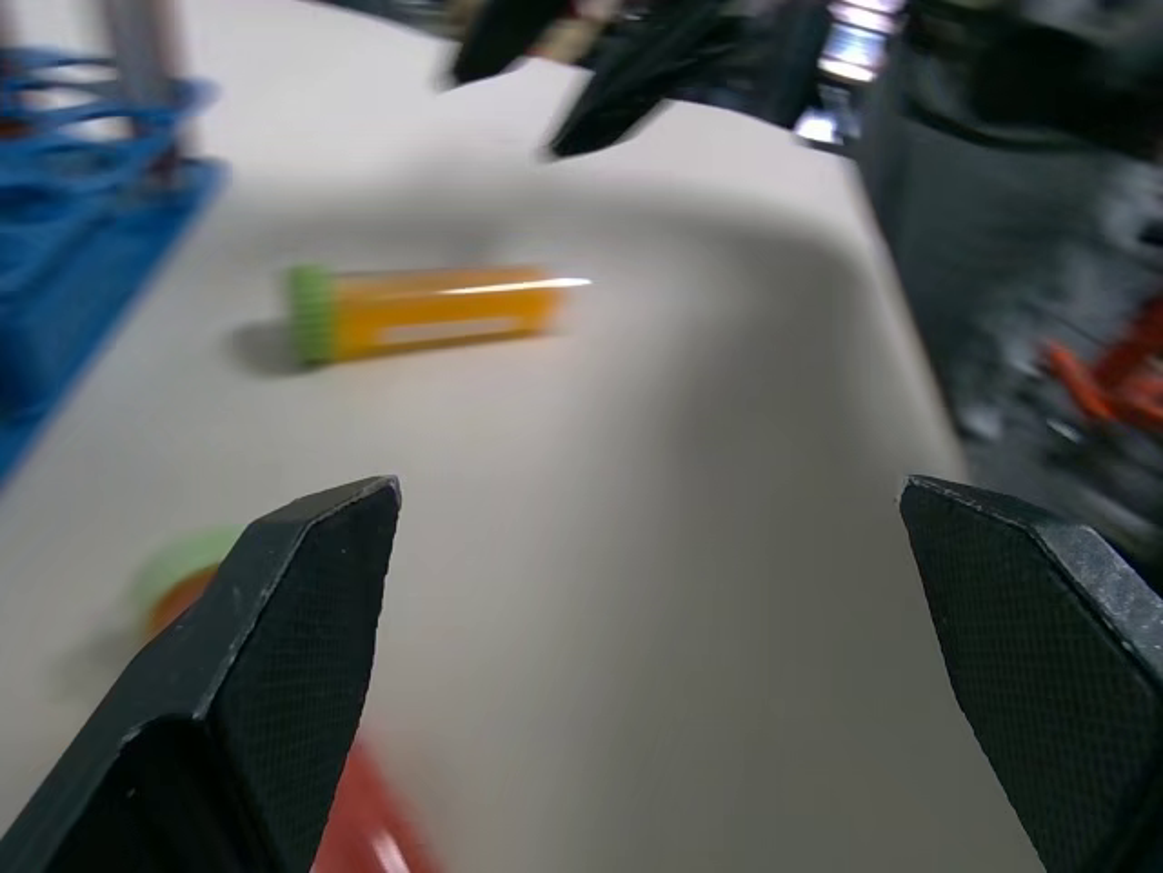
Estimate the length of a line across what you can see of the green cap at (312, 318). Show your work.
Real span ≈ 3.3 cm
Edge pixels: (307, 267), (317, 363)
Apparent span = √((317 − 307)² + (363 − 267)²) = 97 px
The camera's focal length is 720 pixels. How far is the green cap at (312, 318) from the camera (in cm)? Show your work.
Distance from the camera = focal length × real span ÷ apparent span = 720 × 3.3 ÷ 97 = 24.5 cm
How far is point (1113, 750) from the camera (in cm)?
6.1
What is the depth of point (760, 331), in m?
0.335
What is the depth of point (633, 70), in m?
0.249
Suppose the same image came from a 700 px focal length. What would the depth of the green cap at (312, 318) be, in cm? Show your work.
Distance from the camera = focal length × real span ÷ apparent span = 700 × 3.3 ÷ 97 = 23.8 cm
